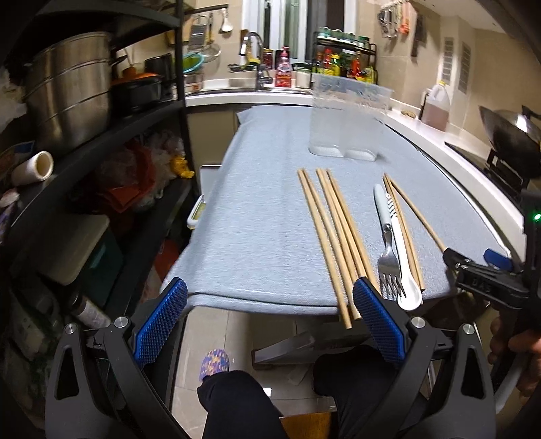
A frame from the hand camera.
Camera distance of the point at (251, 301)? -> about 0.15 metres
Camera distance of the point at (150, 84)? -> about 0.52 metres
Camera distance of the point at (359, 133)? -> about 0.35 metres
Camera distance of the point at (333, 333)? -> about 0.44 metres
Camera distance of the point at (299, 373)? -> about 0.68 metres
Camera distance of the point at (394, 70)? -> about 0.76 metres
